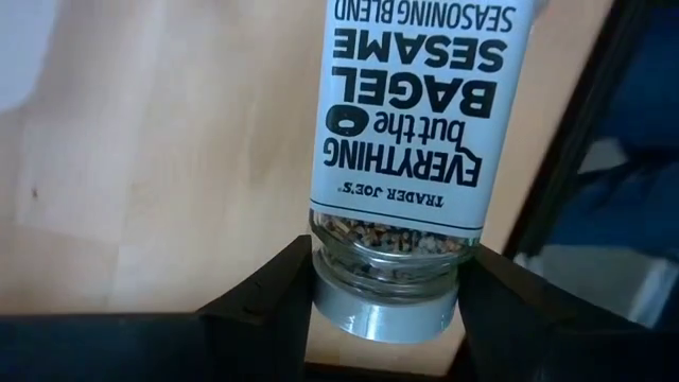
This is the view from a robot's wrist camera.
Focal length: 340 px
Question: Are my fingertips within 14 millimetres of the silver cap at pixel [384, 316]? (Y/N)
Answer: N.

